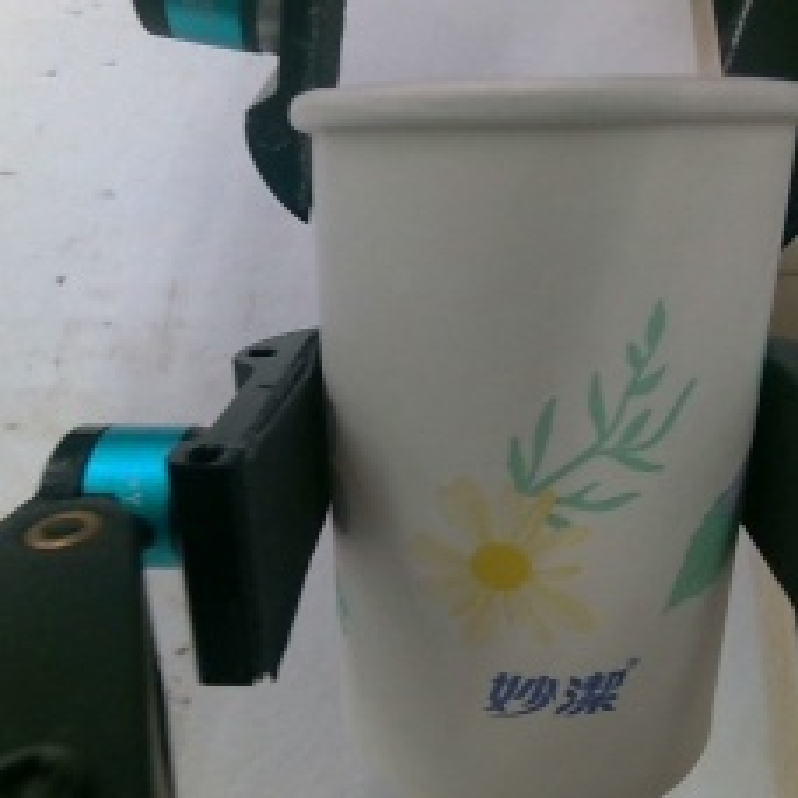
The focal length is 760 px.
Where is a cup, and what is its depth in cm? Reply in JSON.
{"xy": [547, 211], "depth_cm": 6.3}
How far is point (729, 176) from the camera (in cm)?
6.5
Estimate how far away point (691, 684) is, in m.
0.083
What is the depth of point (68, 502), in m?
0.069
